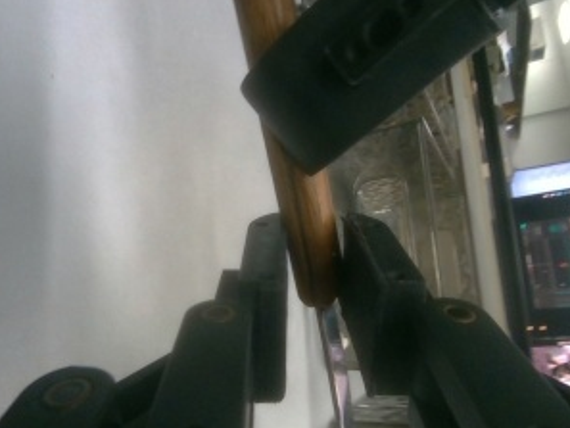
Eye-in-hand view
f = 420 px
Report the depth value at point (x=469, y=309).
approx. 6.9 centimeters
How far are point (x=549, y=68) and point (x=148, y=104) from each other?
approx. 409.7 centimeters
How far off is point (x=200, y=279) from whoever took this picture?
approx. 16.8 centimeters
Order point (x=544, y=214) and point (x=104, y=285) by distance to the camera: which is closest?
point (x=104, y=285)
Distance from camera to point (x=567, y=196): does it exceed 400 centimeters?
no
